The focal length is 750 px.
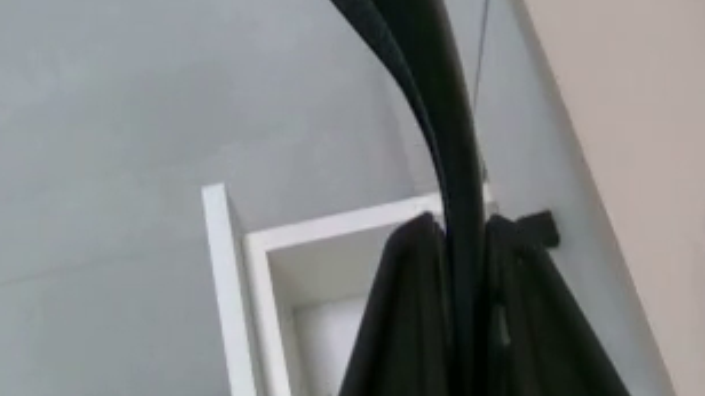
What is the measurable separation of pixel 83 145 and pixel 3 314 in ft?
1.001

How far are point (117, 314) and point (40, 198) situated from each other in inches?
10.27

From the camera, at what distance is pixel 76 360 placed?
1.106 meters

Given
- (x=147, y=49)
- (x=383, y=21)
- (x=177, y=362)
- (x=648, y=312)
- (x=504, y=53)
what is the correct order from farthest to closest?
(x=147, y=49) → (x=177, y=362) → (x=504, y=53) → (x=648, y=312) → (x=383, y=21)

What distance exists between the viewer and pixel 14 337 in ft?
3.733

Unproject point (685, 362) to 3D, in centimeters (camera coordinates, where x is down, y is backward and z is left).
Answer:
(5.5, -23.8, -11.1)

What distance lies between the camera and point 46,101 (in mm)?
1334

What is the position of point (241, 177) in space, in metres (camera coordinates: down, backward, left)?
(-0.029, -1.199, 0.176)

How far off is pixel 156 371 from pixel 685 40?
94.2 centimetres

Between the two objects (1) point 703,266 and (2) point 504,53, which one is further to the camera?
(2) point 504,53

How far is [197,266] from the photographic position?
1.148 m

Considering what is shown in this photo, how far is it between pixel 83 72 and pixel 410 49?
1359 mm

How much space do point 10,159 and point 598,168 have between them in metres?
1.215

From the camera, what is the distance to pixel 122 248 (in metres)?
1.183

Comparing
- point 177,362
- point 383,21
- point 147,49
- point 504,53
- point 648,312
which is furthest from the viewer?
point 147,49

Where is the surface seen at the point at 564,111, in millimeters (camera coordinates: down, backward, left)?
(-34, -290, -83)

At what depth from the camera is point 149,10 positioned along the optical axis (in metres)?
1.384

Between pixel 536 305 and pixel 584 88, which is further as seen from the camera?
pixel 584 88

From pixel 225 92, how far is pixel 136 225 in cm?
26.5

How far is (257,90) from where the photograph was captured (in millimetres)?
1255

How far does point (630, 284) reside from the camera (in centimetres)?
25.5

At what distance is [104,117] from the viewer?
1302 millimetres

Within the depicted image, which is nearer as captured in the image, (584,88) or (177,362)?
(584,88)
